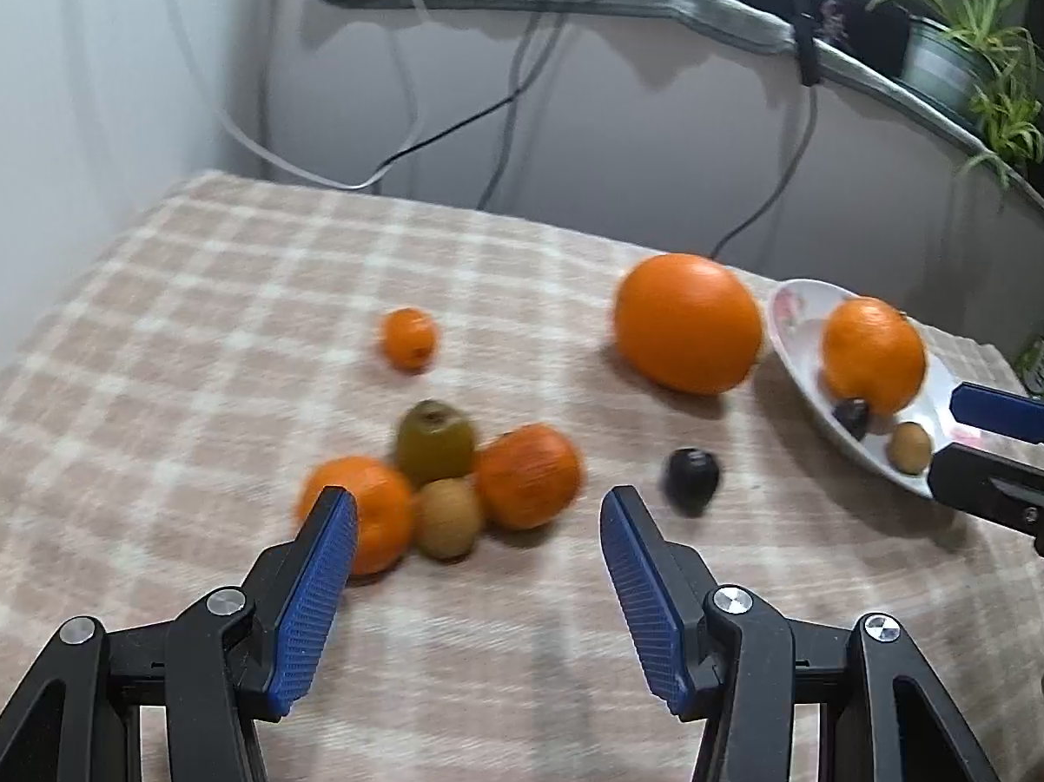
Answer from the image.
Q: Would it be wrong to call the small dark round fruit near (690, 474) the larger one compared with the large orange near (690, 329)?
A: yes
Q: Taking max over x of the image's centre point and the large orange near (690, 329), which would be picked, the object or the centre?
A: the object
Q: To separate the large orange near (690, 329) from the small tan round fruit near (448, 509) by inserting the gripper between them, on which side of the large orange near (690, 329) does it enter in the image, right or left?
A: left
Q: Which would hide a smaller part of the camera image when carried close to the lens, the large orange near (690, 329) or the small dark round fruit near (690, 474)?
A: the small dark round fruit
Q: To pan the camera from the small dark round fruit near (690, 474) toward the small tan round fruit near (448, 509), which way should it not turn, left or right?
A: right
